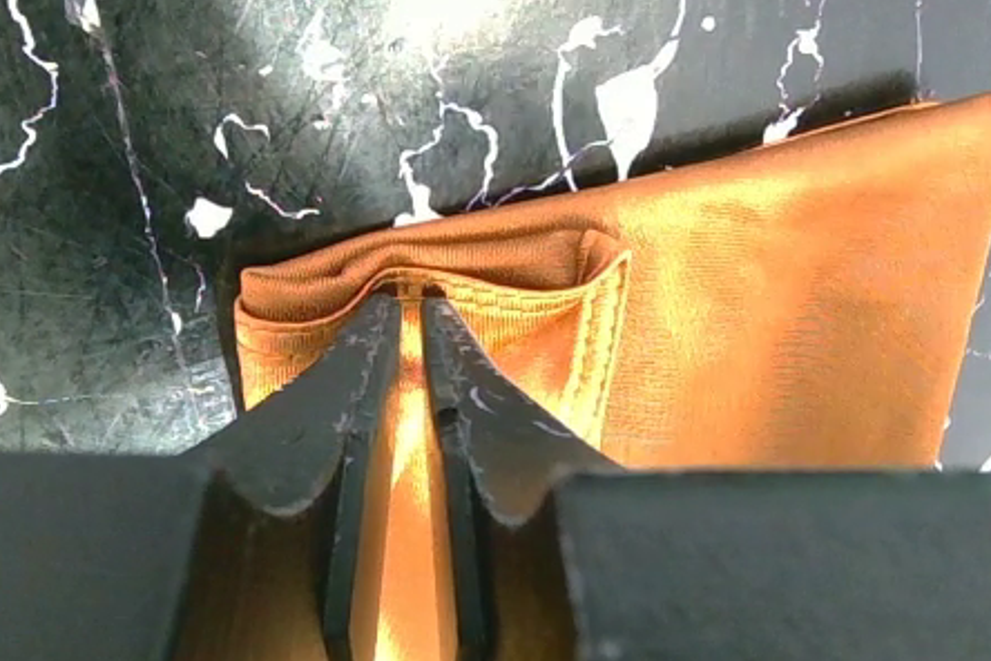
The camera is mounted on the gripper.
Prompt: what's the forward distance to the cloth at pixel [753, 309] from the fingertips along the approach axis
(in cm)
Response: 2.8 cm

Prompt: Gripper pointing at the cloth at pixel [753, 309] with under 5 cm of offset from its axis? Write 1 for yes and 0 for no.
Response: 0

